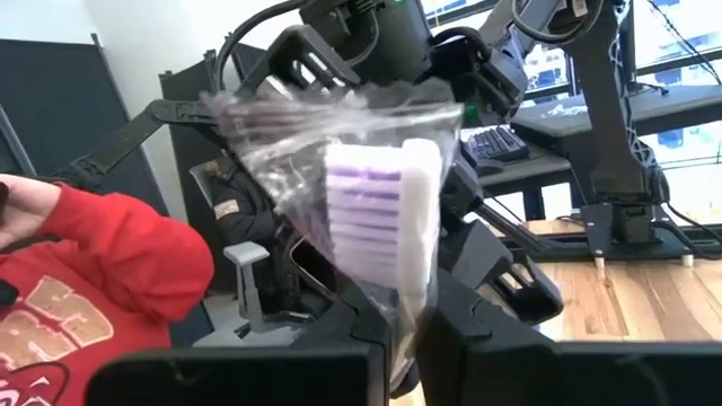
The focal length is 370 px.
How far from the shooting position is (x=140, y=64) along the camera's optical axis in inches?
103.12

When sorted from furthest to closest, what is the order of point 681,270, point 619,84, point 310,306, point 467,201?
1. point 310,306
2. point 681,270
3. point 619,84
4. point 467,201

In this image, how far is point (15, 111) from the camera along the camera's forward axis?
1553 mm

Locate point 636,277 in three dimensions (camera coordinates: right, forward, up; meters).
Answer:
(0.381, 0.511, -0.106)

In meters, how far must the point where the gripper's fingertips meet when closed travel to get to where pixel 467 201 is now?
0.083

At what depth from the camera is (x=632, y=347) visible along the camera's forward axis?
35 millimetres

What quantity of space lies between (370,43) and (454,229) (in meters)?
0.115

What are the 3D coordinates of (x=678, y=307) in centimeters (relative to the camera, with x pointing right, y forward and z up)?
(37.8, 43.9, -12.7)

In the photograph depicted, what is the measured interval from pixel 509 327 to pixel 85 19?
3.285 metres

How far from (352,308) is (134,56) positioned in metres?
3.229

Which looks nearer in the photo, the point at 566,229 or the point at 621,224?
the point at 621,224

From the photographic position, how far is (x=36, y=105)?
1619 mm

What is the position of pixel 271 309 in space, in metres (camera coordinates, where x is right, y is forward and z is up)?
(-0.360, 1.363, -0.399)

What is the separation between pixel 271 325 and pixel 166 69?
2.160 metres

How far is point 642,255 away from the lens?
0.538 metres

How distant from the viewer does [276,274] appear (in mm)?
1303

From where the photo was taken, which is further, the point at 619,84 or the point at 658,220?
the point at 658,220

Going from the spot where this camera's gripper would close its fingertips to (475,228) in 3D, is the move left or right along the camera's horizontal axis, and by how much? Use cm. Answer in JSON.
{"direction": "right", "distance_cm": 4.1}

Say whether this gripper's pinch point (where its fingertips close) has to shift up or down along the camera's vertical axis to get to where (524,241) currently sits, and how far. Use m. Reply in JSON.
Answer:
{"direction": "down", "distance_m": 0.049}

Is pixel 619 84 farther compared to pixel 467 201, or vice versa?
pixel 619 84

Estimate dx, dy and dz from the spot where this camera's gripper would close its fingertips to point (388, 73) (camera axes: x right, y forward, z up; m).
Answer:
(0.002, 0.109, 0.096)

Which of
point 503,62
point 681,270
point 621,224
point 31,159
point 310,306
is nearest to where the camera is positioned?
point 503,62

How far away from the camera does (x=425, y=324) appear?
0.249ft

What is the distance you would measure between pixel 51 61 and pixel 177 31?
95.8cm

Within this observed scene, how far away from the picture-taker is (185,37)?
2.506m

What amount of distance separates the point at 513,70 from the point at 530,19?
0.093m

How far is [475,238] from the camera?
0.167m
